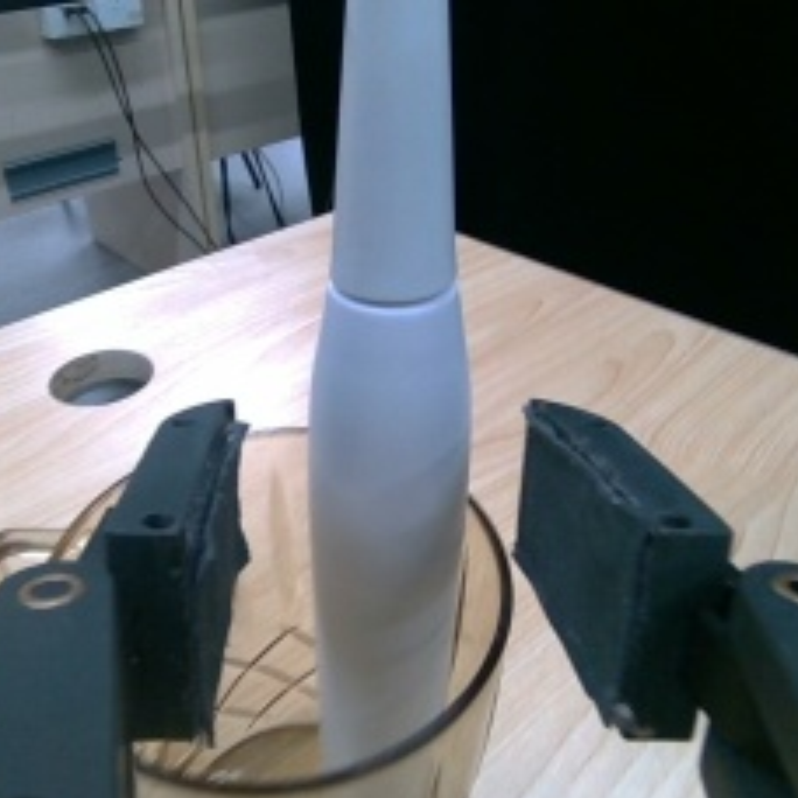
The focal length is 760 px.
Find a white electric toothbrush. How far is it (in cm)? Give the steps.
Location: (390, 376)
Endpoints: (313, 385), (467, 385)
Span in the image = 467 - 313 = 154 px
True span ~ 1.9 cm
Depth = focal length * true span / span in the image = 760 * 1.9 / 154 = 9.4 cm
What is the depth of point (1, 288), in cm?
184.7
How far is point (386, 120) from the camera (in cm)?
8.3
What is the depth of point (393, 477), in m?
0.092
